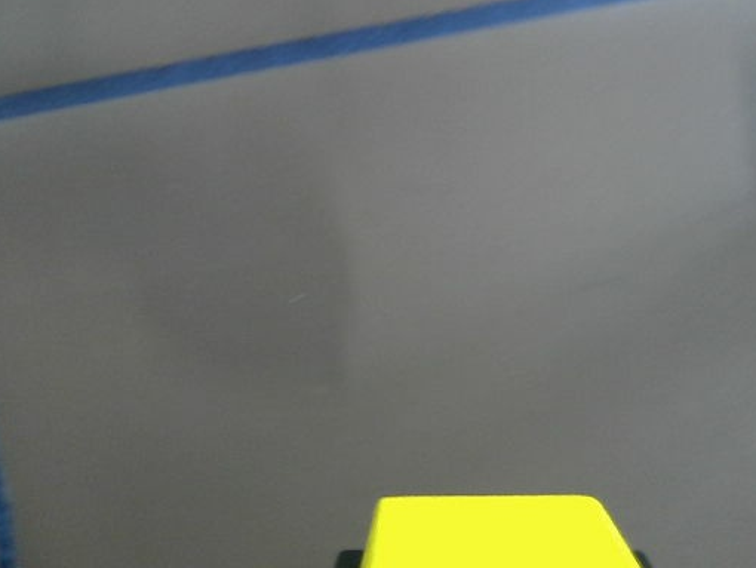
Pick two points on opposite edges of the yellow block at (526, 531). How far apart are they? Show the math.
Physical size ≈ 4.7 cm
Edges: (371, 531), (617, 531)
Size in the image = 617 − 371 = 246 px
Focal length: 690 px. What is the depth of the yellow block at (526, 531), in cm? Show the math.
Distance = focal length × physical size ÷ size in the image = 690 × 4.7 ÷ 246 = 13.2 cm
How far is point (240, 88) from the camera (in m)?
0.273
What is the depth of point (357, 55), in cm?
27.2
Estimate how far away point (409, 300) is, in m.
0.274
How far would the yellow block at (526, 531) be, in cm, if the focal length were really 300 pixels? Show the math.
Distance = focal length × physical size ÷ size in the image = 300 × 4.7 ÷ 246 = 5.7 cm
